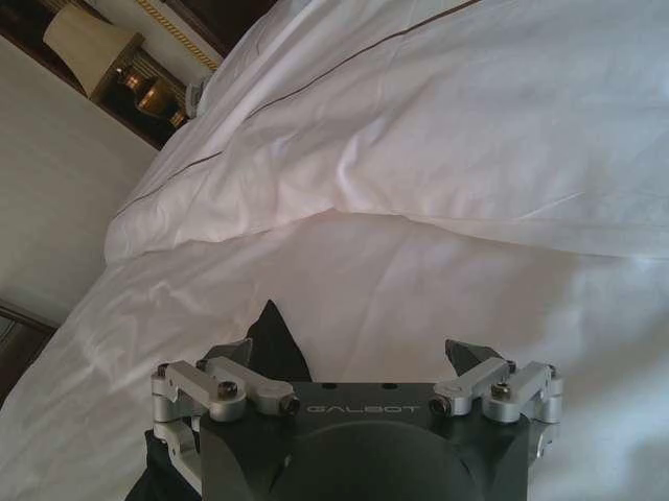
Could you work out the distance between point (568, 225) and point (502, 262)?
(a) 4.6 centimetres
(b) 2.2 centimetres
(c) 1.1 centimetres
(d) 0.5 centimetres
(a) 4.6 centimetres
distance point (110, 165) and point (208, 197)
(a) 170.4 centimetres
(b) 553.4 centimetres
(c) 997.1 centimetres
(d) 307.1 centimetres
(d) 307.1 centimetres
Depth of point (208, 197) from the viewer?
(a) 64.4 centimetres
(b) 41.7 centimetres
(a) 64.4 centimetres
How far is point (329, 282) to point (90, 86)?
(a) 224.2 centimetres
(b) 159.4 centimetres
(c) 315.2 centimetres
(d) 113.4 centimetres
(a) 224.2 centimetres
Range to point (181, 86)?
(a) 237.2 centimetres
(b) 162.7 centimetres
(a) 237.2 centimetres
